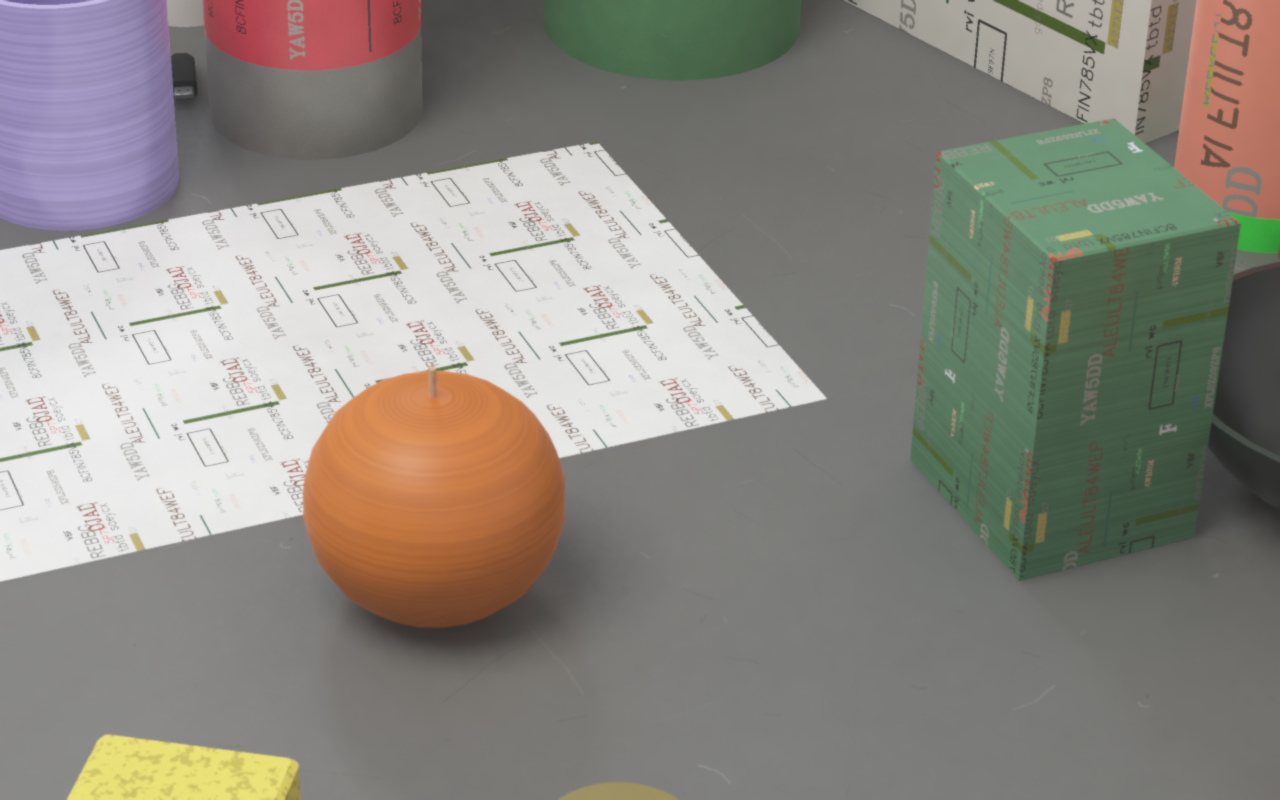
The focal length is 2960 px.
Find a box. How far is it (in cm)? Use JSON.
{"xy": [1070, 344], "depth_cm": 91.3}
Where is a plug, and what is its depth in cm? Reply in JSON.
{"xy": [183, 76], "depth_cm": 123.4}
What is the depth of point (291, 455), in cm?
101.1
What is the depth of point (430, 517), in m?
0.884
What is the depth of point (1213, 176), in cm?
113.8
